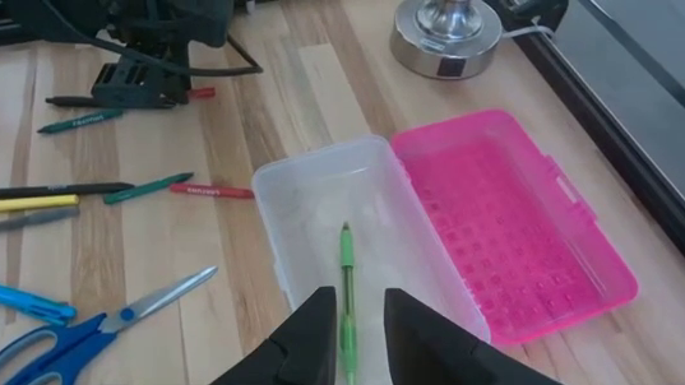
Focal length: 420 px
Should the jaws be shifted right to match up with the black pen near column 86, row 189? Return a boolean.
false
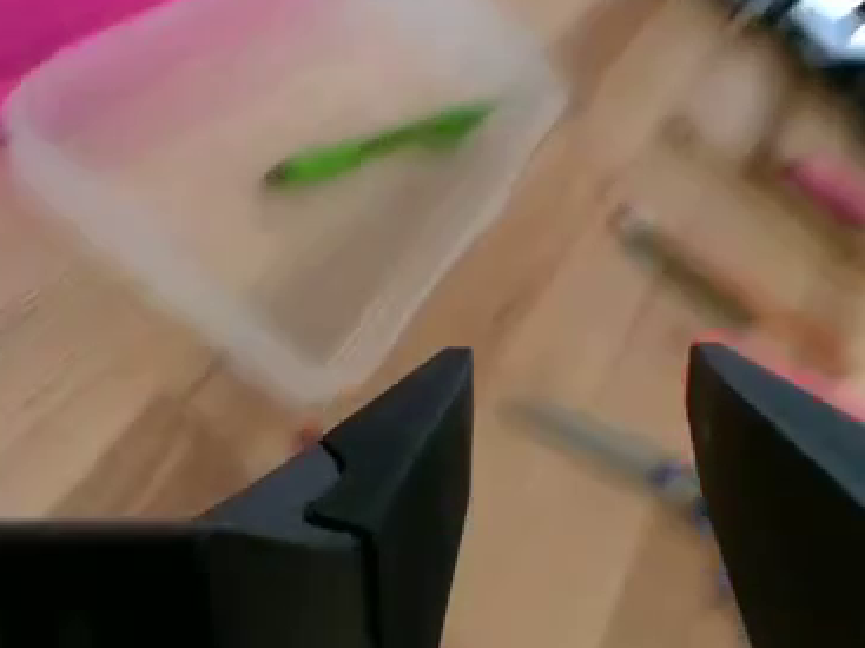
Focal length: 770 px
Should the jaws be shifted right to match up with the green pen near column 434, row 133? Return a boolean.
false
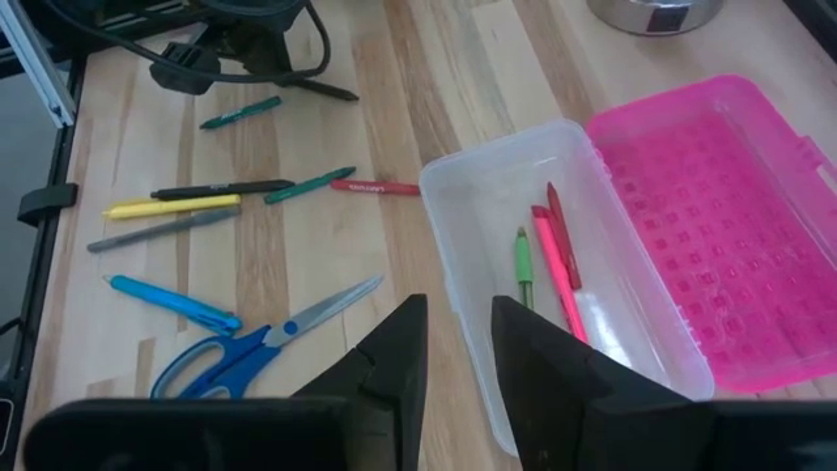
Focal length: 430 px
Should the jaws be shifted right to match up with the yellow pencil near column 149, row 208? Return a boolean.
false
